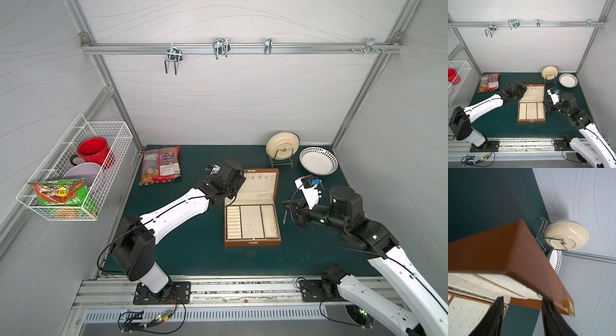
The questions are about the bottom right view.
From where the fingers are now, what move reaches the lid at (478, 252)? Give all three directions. left 1.0 inches / up 2.5 inches / back 0.7 inches
